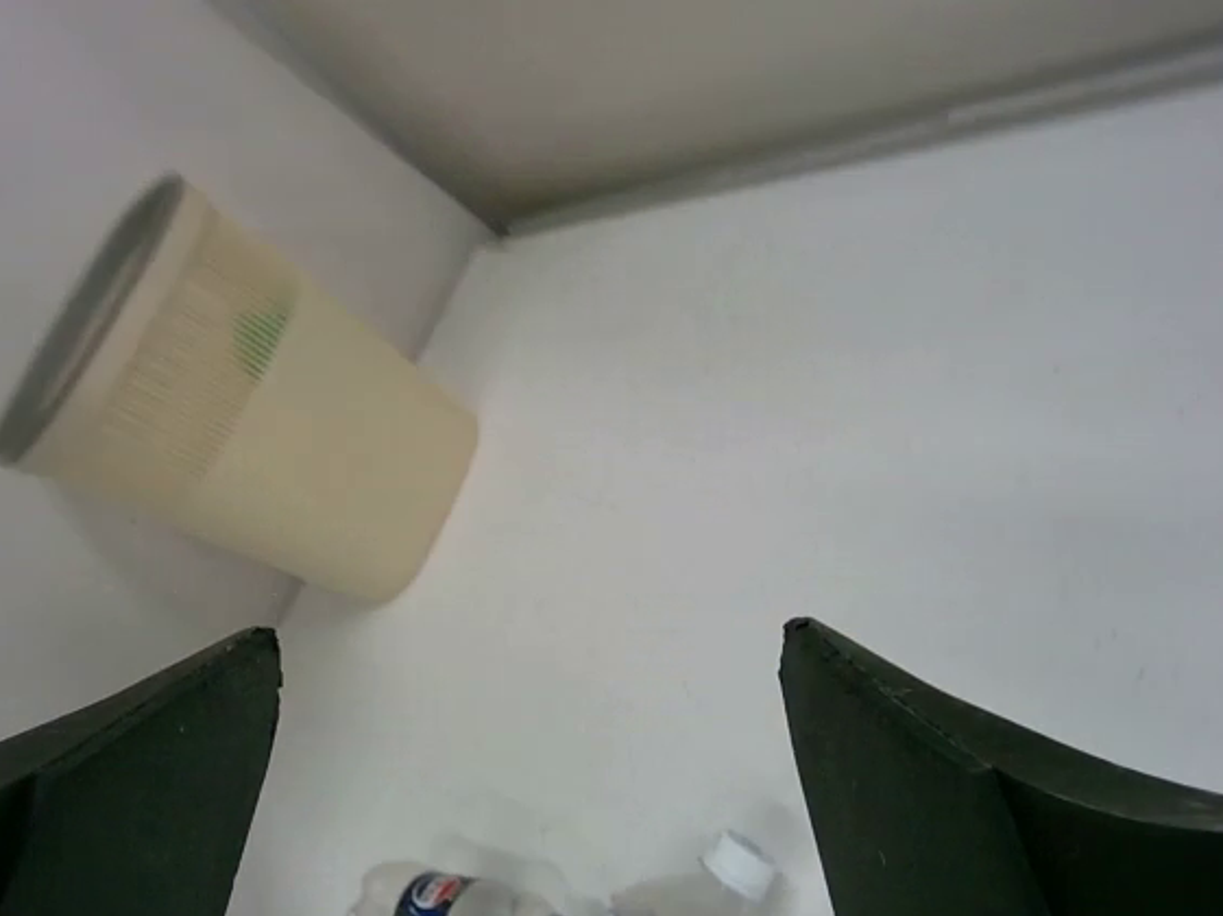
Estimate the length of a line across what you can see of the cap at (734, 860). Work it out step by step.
Actual span ~ 2.8 cm
Opposite edges: (716, 844), (768, 890)
Apparent span = sqrt((768 - 716)**2 + (890 - 844)**2) = 69 px
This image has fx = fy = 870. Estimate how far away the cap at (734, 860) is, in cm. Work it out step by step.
Depth = focal length * actual span / apparent span = 870 * 2.8 / 69 = 35.3 cm
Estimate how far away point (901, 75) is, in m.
0.560
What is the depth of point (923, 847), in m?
0.090
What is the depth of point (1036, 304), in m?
0.434
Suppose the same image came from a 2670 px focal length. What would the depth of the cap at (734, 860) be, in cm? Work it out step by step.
Depth = focal length * actual span / apparent span = 2670 * 2.8 / 69 = 108.3 cm
